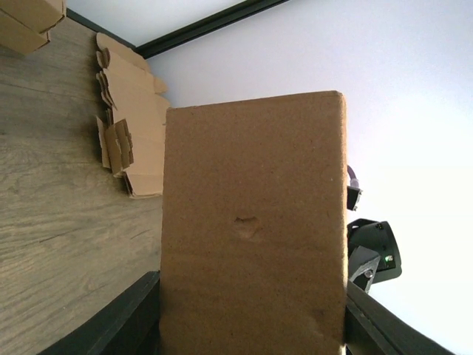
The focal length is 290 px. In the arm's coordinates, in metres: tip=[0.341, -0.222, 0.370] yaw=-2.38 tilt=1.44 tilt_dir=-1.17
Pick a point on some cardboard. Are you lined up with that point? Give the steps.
Cardboard: at (253, 259)
Going straight down, the gripper lands: left of the picture
Error right in the picture: about -0.023 m (measured parallel to the ground, though from here the point appears right of the landing spot)
Error up in the picture: about -0.004 m
Picture right, in the arm's axes = (cos(yaw), sin(yaw)) = (cos(-2.38), sin(-2.38)) = (-0.724, -0.690)
Picture up, in the arm's axes = (-sin(yaw), cos(yaw)) = (0.690, -0.724)
Move = error right * picture right + error up * picture up = -0.023 * (-0.724, -0.690) + (-0.004) * (0.690, -0.724) = (0.014, 0.019) m
Target = tip + move = (0.341, -0.222) + (0.014, 0.019) = (0.355, -0.203) m
Distance to move = sqrt(0.014^2 + 0.019^2) = 0.024 m
Lined up (within 0.02 m)? 0.024 >= 0.02, so no
